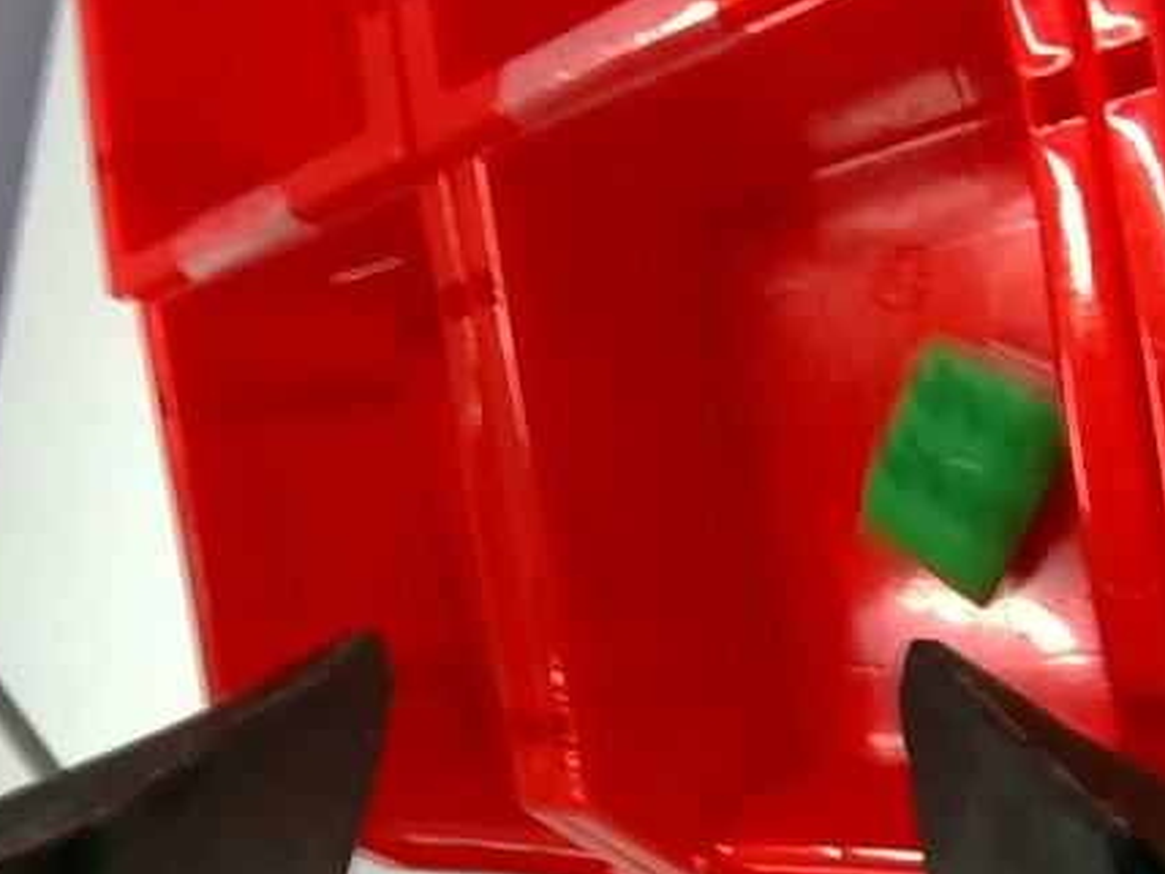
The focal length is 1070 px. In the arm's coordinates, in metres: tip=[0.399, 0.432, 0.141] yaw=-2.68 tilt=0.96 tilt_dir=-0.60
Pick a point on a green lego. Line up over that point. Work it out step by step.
Green lego: at (967, 464)
Spot straight below the gripper: (948, 579)
Offset right in the picture ~ 0.012 m
Offset up in the picture ~ 0.026 m
Picture right, in the arm's axes = (cos(yaw), sin(yaw)) = (cos(-2.68), sin(-2.68)) = (-0.895, -0.445)
Picture up, in the arm's axes = (-sin(yaw), cos(yaw)) = (0.445, -0.895)
Move = offset right * picture right + offset up * picture up = 0.012 * (-0.895, -0.445) + 0.026 * (0.445, -0.895) = (0.001, -0.029) m
Target = tip + move = (0.399, 0.432) + (0.001, -0.029) = (0.400, 0.403) m
Length of the move = sqrt(0.001**2 + (-0.029)**2) = 0.029 m
Lined up before moving (within 0.02 m)? 0.029 >= 0.02, so no
